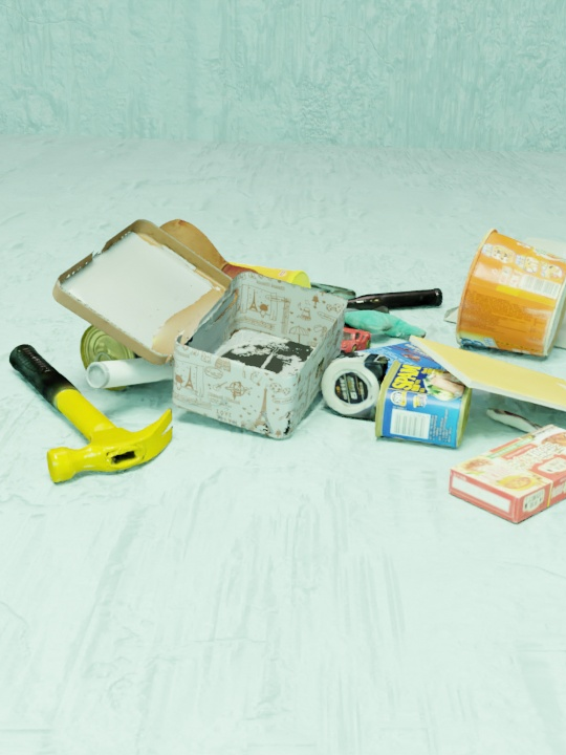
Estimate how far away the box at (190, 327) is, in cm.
98.5
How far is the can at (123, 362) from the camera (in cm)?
106.0
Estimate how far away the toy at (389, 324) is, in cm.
121.8
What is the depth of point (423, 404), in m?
0.925
